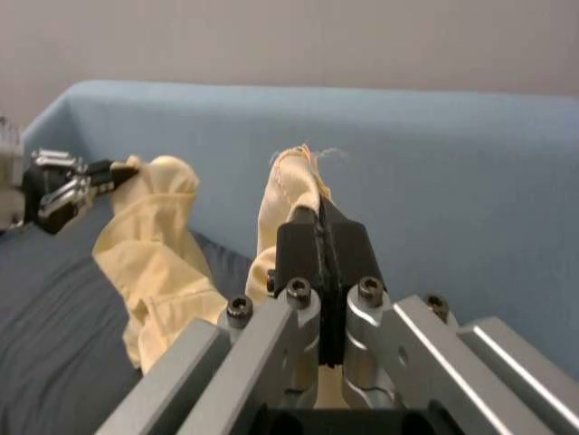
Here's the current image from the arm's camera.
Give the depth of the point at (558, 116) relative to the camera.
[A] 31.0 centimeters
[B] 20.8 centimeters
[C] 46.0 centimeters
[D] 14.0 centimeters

C

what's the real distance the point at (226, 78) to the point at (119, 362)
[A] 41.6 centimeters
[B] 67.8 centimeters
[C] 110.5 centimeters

B

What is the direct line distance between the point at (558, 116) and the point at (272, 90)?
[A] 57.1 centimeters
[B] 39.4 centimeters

A

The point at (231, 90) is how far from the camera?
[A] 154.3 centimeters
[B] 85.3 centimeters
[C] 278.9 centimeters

B

